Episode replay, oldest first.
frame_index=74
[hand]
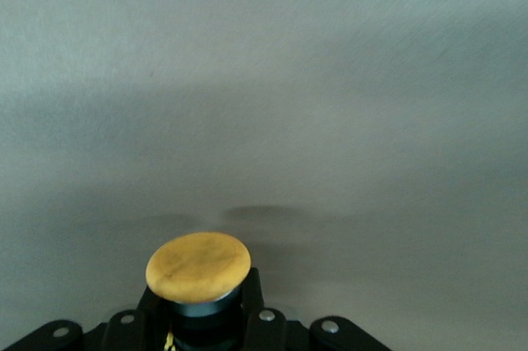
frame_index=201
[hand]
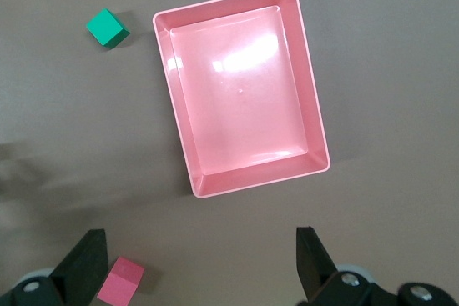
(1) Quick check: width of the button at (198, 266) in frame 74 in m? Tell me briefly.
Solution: Around 0.039 m, I'd say.
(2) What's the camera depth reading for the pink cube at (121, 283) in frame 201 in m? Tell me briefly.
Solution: I'd estimate 0.605 m.
